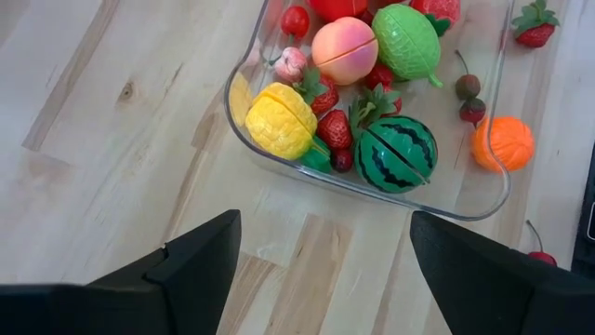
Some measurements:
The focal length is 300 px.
| the yellow fruit at <280, 119> ↔ the striped melon at <399, 154> distance | 90mm |
| depth of the yellow fruit at <280, 119> | 213mm |
| the striped melon at <399, 154> z-depth | 219mm |
| the spot at <356, 44> depth value | 231mm |
| the spot at <425, 288> z-depth | 269mm |
